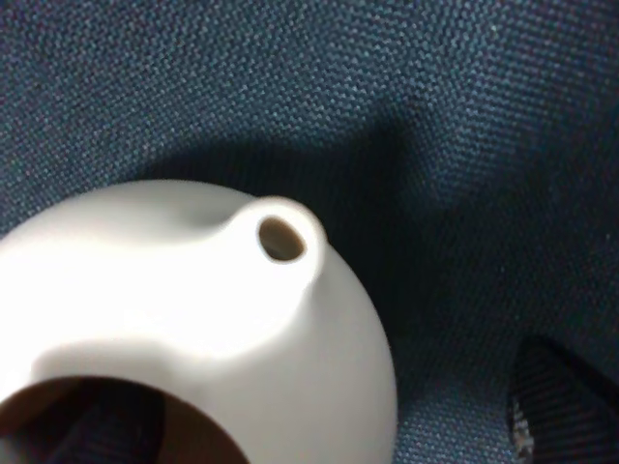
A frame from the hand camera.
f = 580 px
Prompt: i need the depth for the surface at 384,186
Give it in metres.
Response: Measured from the camera, the surface at 384,186 is 0.133 m away.

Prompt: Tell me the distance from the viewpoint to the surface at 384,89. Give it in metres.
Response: The camera is separated from the surface at 384,89 by 0.127 m.

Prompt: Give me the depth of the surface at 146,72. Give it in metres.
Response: The surface at 146,72 has a depth from the camera of 0.130 m.

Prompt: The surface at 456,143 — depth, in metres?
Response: The surface at 456,143 is at a depth of 0.128 m.

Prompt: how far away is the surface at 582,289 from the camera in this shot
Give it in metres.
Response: The image puts the surface at 582,289 at a depth of 0.137 m.

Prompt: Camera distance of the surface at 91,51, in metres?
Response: Along the camera's viewing axis, the surface at 91,51 is 0.129 m out.

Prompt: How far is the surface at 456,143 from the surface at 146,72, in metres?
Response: From the surface at 456,143 to the surface at 146,72 it is 0.070 m.

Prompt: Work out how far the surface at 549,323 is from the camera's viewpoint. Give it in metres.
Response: The surface at 549,323 appears at a camera distance of 0.140 m.

